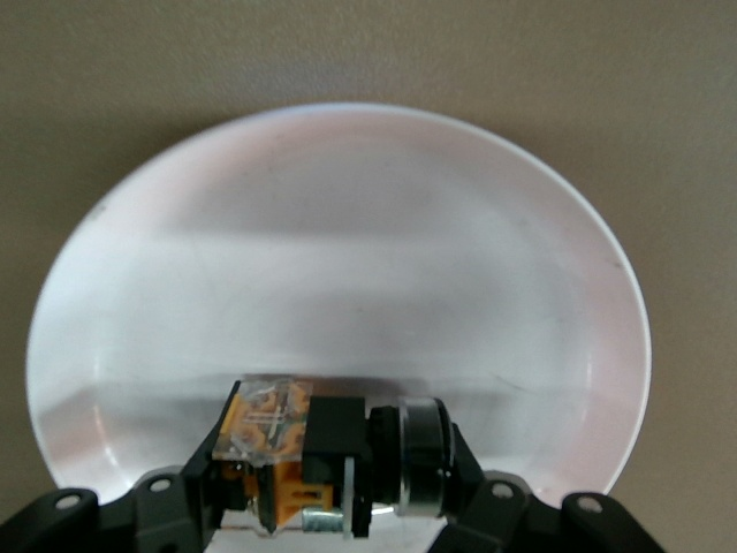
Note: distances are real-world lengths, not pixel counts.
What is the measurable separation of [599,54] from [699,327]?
101mm

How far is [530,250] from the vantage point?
0.438 ft

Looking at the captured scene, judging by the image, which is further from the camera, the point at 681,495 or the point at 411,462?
the point at 681,495

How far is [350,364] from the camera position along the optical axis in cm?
14.8

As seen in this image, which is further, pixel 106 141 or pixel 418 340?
pixel 418 340

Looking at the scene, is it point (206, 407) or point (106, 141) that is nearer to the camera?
point (106, 141)

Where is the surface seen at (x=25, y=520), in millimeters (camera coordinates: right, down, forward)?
(-74, 52, 95)

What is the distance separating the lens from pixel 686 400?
16.6 centimetres

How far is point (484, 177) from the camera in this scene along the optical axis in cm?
12.3

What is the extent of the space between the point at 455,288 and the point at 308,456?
0.07 m

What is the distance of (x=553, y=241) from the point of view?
130mm

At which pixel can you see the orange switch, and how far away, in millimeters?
(303,454), 113 millimeters

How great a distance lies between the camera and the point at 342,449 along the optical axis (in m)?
0.12

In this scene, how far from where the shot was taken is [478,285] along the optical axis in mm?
140

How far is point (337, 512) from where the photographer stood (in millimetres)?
120

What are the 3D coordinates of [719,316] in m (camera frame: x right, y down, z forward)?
(0.121, 0.013, 0.154)

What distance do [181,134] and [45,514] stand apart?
9.7 cm

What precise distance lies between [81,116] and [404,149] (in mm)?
88
